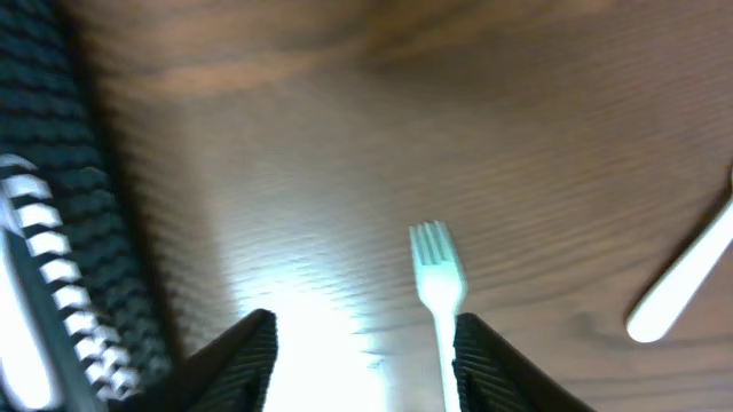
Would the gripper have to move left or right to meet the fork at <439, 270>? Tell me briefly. The fork at <439, 270> is positioned to the gripper's right.
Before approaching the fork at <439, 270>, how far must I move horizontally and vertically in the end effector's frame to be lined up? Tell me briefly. It's 4.6 centimeters to the right and 6.2 centimeters down.
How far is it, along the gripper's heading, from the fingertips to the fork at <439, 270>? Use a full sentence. Only counting the approach direction, the fork at <439, 270> is forward of the fingertip plane by 12.1 centimeters.
